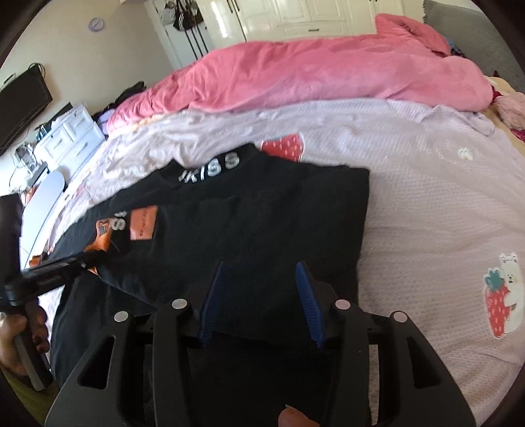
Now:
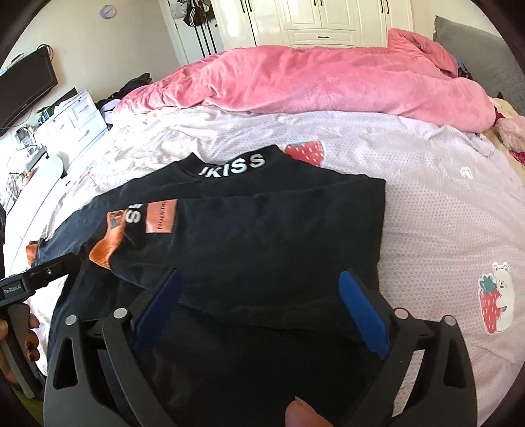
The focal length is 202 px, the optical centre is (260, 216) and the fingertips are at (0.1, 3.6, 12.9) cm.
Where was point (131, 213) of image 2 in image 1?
[117, 221]
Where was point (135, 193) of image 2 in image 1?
[122, 202]
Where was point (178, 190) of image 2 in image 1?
[159, 196]
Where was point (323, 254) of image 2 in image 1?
[294, 255]
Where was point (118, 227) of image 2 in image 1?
[105, 234]
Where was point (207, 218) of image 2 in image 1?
[184, 223]
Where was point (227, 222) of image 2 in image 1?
[203, 225]
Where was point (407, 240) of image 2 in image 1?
[395, 235]
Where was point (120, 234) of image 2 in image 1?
[107, 241]
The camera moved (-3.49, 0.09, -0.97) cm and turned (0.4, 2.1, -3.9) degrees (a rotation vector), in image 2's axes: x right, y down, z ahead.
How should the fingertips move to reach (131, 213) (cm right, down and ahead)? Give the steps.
Match in image 1: (117, 221)
Lens distortion: too large to triangulate
Depth by eye ≈ 22.9 cm
Right of the camera ≈ -17.2 cm
Down from the camera ≈ -0.3 cm
Offset = (right, down, depth) - fingertips = (-17.2, -0.3, 22.9) - (0.1, 3.6, 12.9) = (-17.3, -3.9, 10.0) cm
Between the fingers? no
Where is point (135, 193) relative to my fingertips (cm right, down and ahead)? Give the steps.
Match in image 1: (122, 202)
Lens distortion: too large to triangulate
Depth by eye ≈ 27.4 cm
Right of the camera ≈ -19.8 cm
Down from the camera ≈ -3.5 cm
Offset = (right, down, depth) - fingertips = (-19.8, -3.5, 27.4) - (0.1, 3.6, 12.9) = (-19.9, -7.1, 14.5) cm
Between the fingers? no
